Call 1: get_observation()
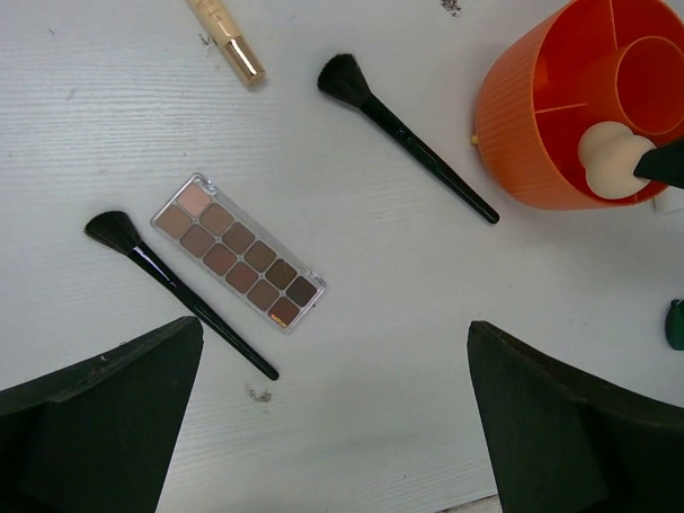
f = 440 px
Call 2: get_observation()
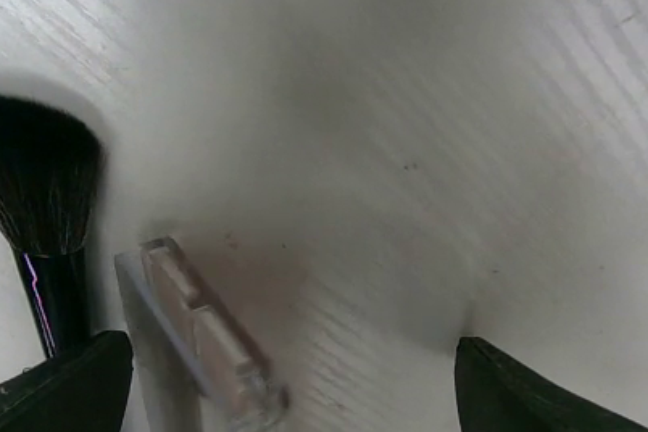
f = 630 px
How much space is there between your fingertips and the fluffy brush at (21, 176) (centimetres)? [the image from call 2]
~6.8 cm
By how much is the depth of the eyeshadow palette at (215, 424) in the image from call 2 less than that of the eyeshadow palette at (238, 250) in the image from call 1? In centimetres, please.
17.9 cm
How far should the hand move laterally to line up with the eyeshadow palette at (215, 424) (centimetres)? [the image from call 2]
1.8 cm left
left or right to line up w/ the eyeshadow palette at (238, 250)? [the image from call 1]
left
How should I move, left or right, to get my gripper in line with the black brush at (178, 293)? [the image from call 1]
left
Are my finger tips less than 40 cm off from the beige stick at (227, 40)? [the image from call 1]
yes
